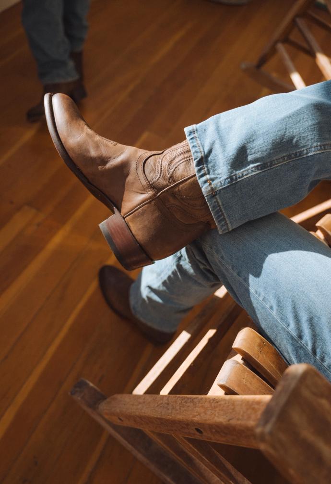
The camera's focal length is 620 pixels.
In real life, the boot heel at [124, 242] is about 9.3 cm long.
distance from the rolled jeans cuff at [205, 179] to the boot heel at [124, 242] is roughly 16.9 cm
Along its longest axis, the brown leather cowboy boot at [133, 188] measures 31.4 cm.
